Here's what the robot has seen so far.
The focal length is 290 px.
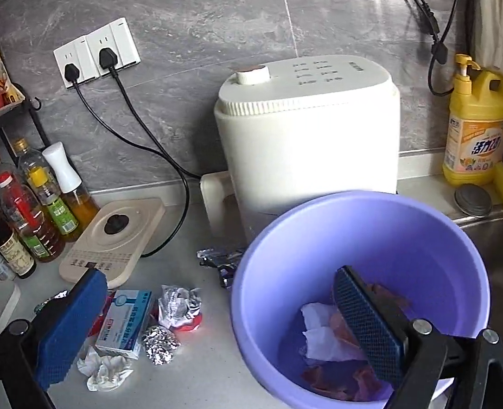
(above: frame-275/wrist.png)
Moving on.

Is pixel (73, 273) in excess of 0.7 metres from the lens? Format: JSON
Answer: {"answer": false}
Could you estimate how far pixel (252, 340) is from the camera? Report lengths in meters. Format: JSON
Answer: {"answer_m": 0.164}
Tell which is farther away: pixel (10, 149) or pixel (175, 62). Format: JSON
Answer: {"answer": "pixel (10, 149)"}
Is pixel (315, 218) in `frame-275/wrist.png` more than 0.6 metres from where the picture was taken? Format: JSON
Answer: {"answer": false}
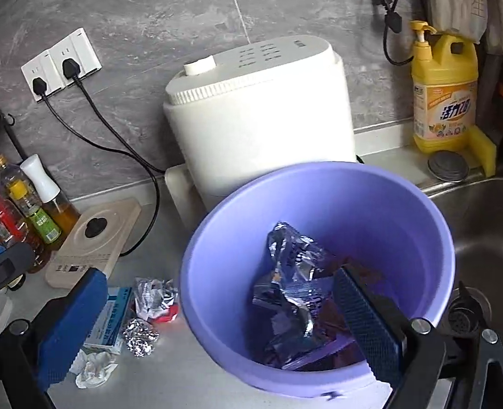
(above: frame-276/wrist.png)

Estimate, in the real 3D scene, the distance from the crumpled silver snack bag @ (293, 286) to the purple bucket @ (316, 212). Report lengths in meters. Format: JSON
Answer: {"answer_m": 0.079}
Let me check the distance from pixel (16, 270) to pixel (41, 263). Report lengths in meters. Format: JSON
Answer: {"answer_m": 0.501}
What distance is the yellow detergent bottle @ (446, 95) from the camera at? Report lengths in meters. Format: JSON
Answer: {"answer_m": 0.375}
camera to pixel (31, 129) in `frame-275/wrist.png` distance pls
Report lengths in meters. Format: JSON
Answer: {"answer_m": 0.496}
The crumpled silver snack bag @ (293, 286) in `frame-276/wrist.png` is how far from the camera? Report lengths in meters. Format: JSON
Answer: {"answer_m": 0.238}
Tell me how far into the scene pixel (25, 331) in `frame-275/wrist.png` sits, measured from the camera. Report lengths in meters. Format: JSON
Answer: {"answer_m": 0.056}
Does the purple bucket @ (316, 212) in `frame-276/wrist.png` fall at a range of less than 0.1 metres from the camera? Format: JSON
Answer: {"answer": false}
